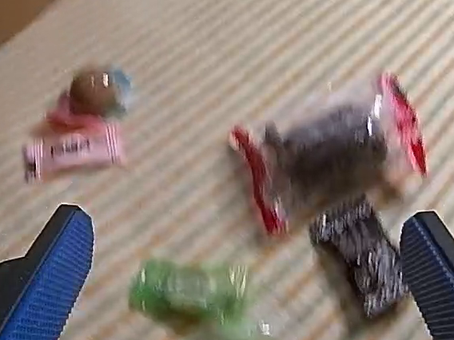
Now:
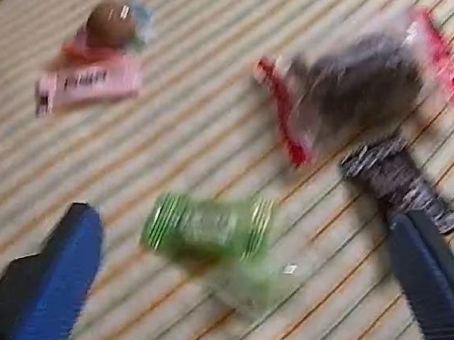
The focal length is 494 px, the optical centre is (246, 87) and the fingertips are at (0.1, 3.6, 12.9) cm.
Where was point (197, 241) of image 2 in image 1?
[180, 305]
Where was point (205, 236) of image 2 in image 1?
[187, 300]
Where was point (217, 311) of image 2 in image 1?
out of view
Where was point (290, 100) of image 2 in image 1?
[263, 169]
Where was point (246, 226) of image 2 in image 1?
[225, 289]
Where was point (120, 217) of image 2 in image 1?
[107, 282]
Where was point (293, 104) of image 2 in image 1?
[266, 173]
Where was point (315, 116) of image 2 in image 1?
[286, 184]
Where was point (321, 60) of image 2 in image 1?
[293, 130]
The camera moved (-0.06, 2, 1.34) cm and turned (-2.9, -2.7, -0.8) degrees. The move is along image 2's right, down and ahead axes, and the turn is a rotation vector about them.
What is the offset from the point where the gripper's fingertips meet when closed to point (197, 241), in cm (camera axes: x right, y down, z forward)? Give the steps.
In image 1: (180, 305)
Lens distortion: too large to triangulate
Depth ≈ 16.8 cm
Right of the camera ≈ -1.7 cm
Down from the camera ≈ 5.5 cm
Offset = (right, down, depth) − fingertips = (-1.7, 5.5, 16.8) − (0.1, 3.6, 12.9) = (-1.8, 1.9, 3.9) cm
If I closed now, would that point be between the fingertips? no
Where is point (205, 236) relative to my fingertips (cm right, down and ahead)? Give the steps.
In image 1: (187, 300)
Lens distortion: too large to triangulate
Depth ≈ 16.7 cm
Right of the camera ≈ -1.4 cm
Down from the camera ≈ 5.2 cm
Offset = (right, down, depth) − fingertips = (-1.4, 5.2, 16.7) − (0.1, 3.6, 12.9) = (-1.5, 1.6, 3.8) cm
If I closed now, would that point be between the fingertips? no
